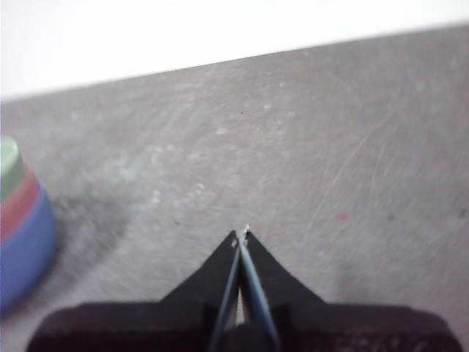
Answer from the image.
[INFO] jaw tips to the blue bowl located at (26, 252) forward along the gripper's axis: 10.8 centimeters.
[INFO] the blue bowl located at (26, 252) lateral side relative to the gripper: Left.
